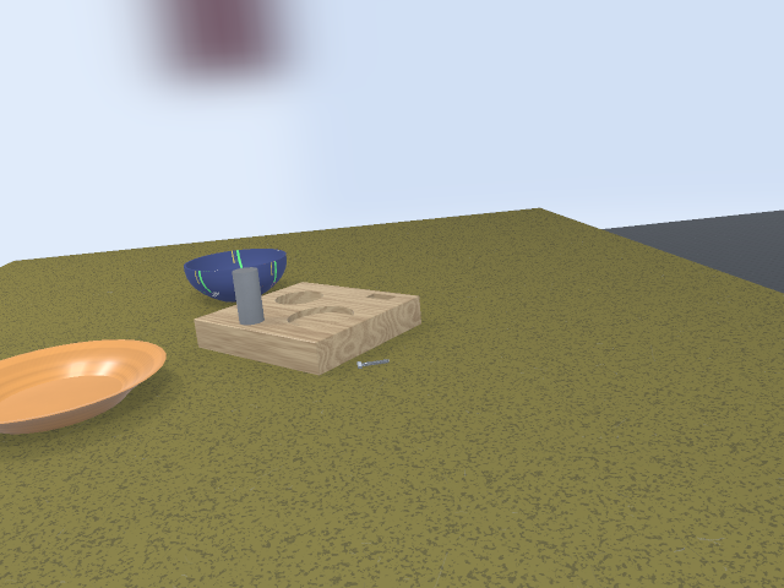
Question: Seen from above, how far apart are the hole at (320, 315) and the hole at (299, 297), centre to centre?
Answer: ~7 centimeters

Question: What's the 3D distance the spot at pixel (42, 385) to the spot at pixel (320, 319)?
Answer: ~21 centimeters

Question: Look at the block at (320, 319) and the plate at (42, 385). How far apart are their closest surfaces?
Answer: ~5 centimeters

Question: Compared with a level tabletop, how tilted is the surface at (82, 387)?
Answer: ~0°

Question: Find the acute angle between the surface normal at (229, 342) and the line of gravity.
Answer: ~90°

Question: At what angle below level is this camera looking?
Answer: ~15°

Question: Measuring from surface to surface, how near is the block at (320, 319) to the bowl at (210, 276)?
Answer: ~5 centimeters

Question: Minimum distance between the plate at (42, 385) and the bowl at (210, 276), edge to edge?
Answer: ~14 centimeters

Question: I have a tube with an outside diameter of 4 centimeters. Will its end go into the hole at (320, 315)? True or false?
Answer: True

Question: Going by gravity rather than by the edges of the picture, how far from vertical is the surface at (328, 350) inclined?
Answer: ~0°

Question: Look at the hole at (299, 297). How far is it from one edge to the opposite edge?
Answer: ~4 centimeters

